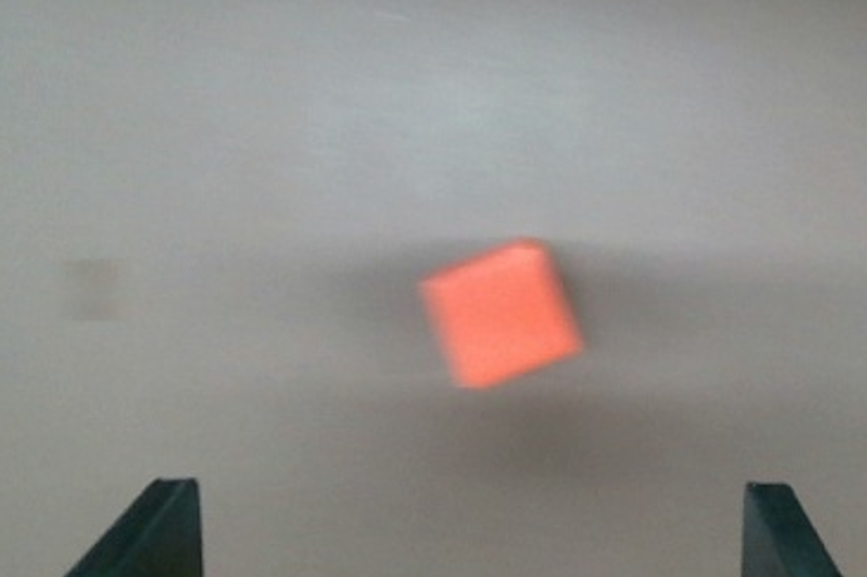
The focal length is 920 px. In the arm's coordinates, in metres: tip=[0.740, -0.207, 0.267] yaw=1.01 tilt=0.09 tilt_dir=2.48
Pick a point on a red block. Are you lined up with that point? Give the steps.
Red block: at (502, 316)
Going straight down, the gripper lands at: (505, 297)
Offset right in the picture ≈ -0.001 m
Offset up in the picture ≈ -0.009 m
Picture right, in the arm's axes = (cos(yaw), sin(yaw)) = (cos(1.01), sin(1.01)) = (0.532, 0.847)
Picture up, in the arm's axes = (-sin(yaw), cos(yaw)) = (-0.847, 0.532)
Move = offset right * picture right + offset up * picture up = -0.001 * (0.532, 0.847) + (-0.009) * (-0.847, 0.532) = (0.007, -0.006) m
Target = tip + move = (0.740, -0.207) + (0.007, -0.006) = (0.747, -0.213) m
Distance to move = sqrt(0.007^2 + (-0.006)^2) = 0.009 m
Lined up (within 0.02 m)? 0.009 < 0.02, so yes
